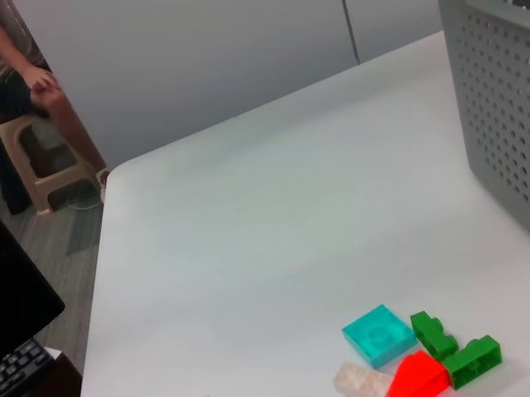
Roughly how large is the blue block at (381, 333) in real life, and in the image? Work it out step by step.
Actual size ≈ 3.3 cm
Endpoints: (357, 350), (402, 321)
Size in the image = √((402 − 357)² + (350 − 321)²) = 54 px
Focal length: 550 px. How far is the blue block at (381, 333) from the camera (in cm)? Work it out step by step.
Depth = focal length × actual size ÷ size in the image = 550 × 3.3 ÷ 54 = 33.6 cm
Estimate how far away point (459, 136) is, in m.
0.488
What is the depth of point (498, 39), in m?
0.303
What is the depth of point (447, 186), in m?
0.441
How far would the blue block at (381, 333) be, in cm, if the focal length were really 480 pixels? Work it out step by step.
Depth = focal length × actual size ÷ size in the image = 480 × 3.3 ÷ 54 = 29.3 cm
